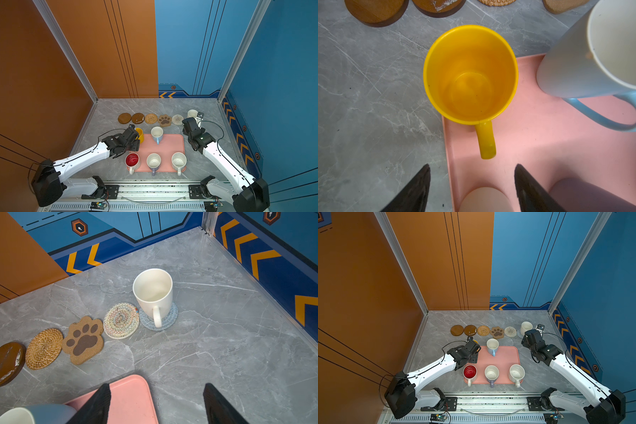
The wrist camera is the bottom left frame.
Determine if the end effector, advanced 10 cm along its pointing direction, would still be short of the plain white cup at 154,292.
Yep
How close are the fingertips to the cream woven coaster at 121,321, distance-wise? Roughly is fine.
Approximately 27 cm
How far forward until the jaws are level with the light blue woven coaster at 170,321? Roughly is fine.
Approximately 22 cm
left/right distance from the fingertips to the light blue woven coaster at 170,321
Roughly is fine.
3 cm right
